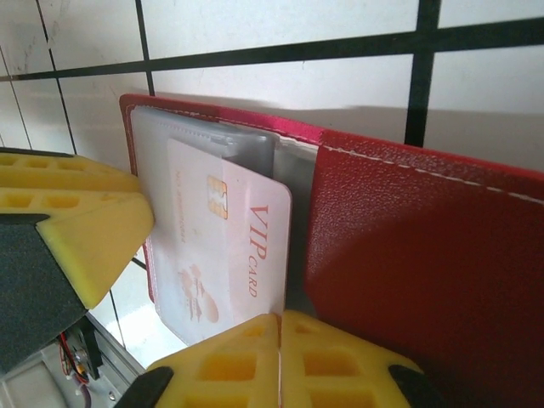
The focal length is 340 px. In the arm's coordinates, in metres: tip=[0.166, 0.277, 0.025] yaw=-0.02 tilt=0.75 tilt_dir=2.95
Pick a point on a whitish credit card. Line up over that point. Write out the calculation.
Whitish credit card: at (225, 242)
Where the gripper would land: (311, 306)
Gap right in the image ≈ -0.019 m
Gap up in the image ≈ 0.021 m
Image right, in the arm's axes = (cos(yaw), sin(yaw)) = (cos(-0.02), sin(-0.02)) = (1.000, -0.020)
Image up, in the arm's axes = (-sin(yaw), cos(yaw)) = (0.020, 1.000)
Move = gap right × image right + gap up × image up = -0.019 × (1.000, -0.020) + 0.021 × (0.020, 1.000) = (-0.019, 0.021) m
New position = tip + move = (0.166, 0.277) + (-0.019, 0.021) = (0.147, 0.298) m
Length of the move = √((-0.019)² + 0.021²) = 0.028 m
Lined up before the move (within 0.02 m)? 0.028 ≥ 0.02, so no
